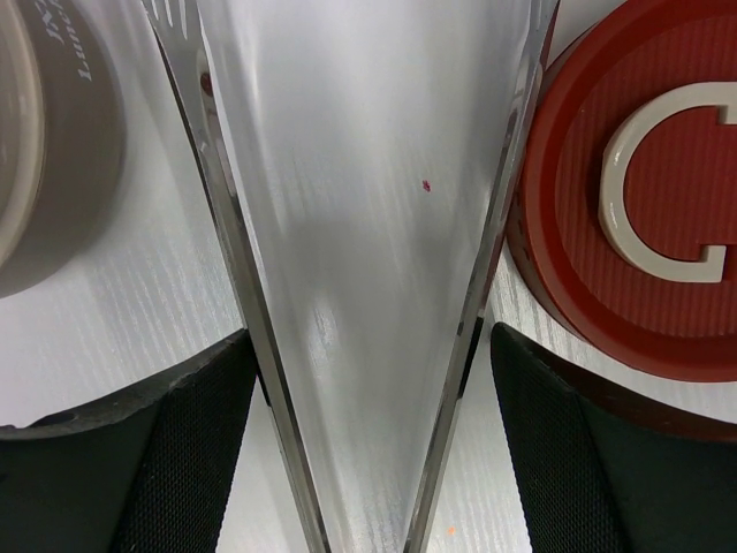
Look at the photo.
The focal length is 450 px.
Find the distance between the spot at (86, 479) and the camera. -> 0.062 m
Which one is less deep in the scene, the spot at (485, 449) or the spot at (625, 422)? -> the spot at (625, 422)
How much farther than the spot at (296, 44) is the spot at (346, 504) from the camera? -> 0.027 m
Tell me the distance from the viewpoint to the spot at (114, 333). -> 0.159 m
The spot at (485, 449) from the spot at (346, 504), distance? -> 0.055 m
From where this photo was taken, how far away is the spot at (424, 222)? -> 0.148 m
